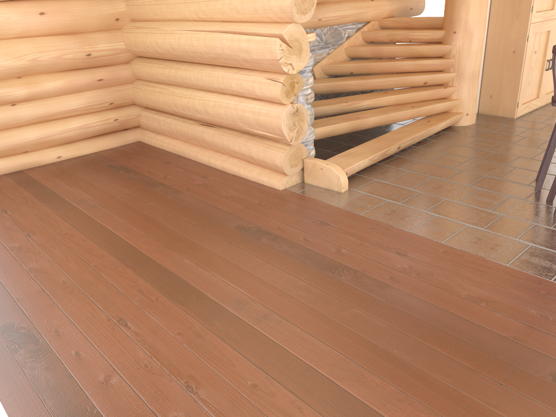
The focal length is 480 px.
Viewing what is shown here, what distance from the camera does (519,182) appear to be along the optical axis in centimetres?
490

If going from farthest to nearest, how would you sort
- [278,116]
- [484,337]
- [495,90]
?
[495,90] → [278,116] → [484,337]

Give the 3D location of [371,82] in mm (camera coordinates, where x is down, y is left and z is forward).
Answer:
(-1710, -1261, 6522)

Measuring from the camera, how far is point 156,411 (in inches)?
95.4

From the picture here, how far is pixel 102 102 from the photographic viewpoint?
6630 millimetres

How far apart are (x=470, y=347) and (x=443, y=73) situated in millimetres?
4897

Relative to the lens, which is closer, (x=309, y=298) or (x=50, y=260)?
(x=309, y=298)

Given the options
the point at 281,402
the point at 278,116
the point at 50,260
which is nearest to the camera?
the point at 281,402

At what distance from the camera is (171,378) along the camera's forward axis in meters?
2.63

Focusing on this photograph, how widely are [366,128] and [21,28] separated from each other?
4.31 metres

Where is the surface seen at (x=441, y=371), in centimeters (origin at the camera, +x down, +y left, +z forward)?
(87, -88, 257)

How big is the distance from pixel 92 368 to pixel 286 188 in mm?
2862

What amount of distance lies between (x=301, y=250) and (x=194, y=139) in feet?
9.28

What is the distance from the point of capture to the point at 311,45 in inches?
190

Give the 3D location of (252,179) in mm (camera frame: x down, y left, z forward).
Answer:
(-317, 287, 5350)

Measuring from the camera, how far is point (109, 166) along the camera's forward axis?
6095mm

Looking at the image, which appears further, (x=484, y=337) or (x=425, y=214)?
(x=425, y=214)

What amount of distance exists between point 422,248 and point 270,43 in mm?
2317

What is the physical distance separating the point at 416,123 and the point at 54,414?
17.9 ft

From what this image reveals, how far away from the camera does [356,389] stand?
2.49 metres

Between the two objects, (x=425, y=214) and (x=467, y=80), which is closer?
(x=425, y=214)

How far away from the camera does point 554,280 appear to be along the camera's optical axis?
129 inches

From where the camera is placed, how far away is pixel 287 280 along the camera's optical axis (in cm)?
346
